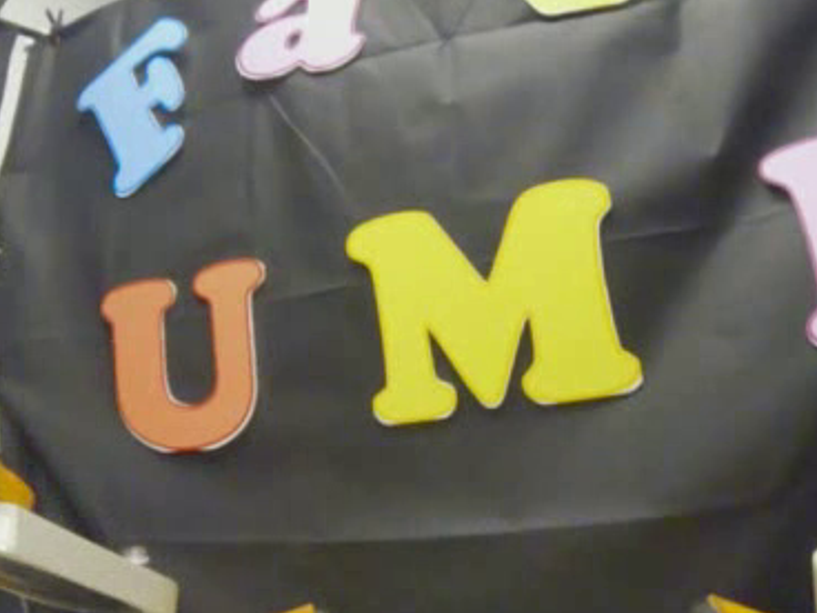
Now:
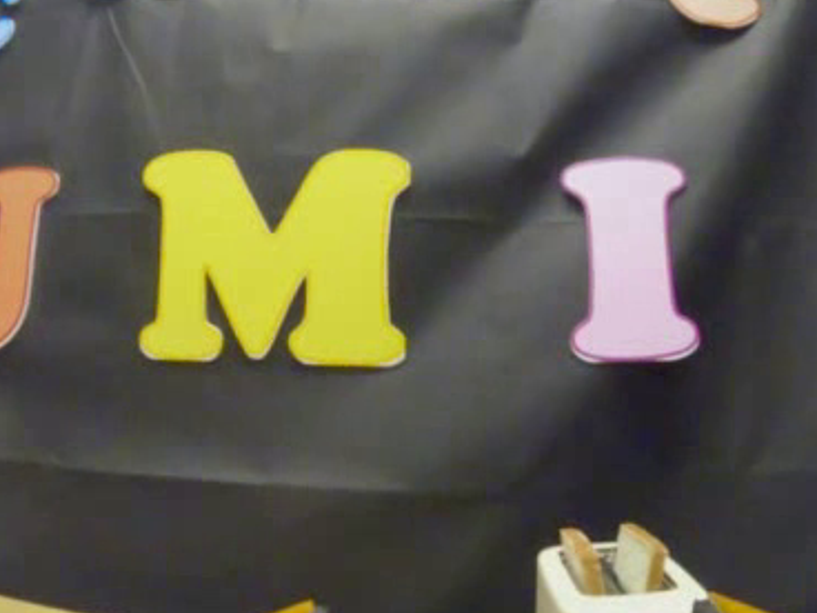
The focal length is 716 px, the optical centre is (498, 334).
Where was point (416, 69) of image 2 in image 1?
[586, 94]
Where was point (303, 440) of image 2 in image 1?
[553, 480]
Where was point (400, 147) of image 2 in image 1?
[593, 172]
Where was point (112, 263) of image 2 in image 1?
[332, 338]
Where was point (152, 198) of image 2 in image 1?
[359, 269]
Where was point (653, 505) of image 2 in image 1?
out of view
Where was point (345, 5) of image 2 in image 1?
[498, 46]
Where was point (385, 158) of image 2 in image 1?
[581, 186]
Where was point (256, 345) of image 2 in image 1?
[490, 393]
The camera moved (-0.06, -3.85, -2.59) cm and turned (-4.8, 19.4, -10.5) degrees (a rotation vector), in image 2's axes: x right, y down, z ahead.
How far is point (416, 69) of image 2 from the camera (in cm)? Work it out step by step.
Same point in image 1: (586, 94)
Lens distortion: too large to triangulate
Depth ≈ 92.4 cm
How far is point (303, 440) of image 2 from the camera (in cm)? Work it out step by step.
Same point in image 1: (553, 480)
Lens distortion: too large to triangulate
Depth ≈ 87.3 cm
